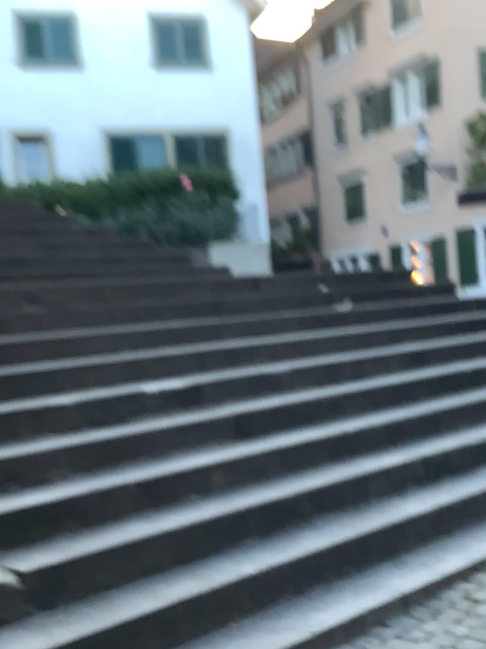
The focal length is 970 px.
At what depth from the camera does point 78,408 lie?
478cm

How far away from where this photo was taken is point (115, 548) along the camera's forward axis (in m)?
3.64

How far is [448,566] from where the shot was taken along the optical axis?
391 cm

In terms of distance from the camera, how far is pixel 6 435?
427 centimetres

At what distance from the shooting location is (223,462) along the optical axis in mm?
4497

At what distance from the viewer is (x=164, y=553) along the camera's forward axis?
3.72m

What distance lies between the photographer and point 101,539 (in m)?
3.60

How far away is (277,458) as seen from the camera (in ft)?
15.4
